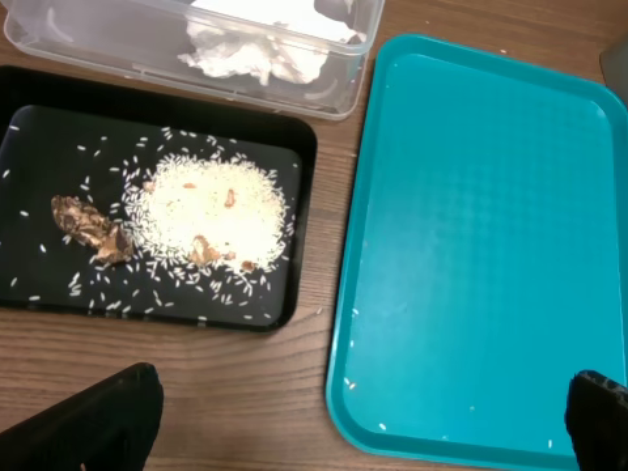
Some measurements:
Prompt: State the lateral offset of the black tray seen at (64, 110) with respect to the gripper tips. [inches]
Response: left 10.3

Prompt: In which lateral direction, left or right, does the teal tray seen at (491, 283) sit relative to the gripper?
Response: right

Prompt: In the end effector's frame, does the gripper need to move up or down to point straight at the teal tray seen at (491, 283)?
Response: down

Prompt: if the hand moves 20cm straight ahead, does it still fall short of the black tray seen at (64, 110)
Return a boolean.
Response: true

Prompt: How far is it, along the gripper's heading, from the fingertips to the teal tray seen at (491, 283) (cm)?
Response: 27.3

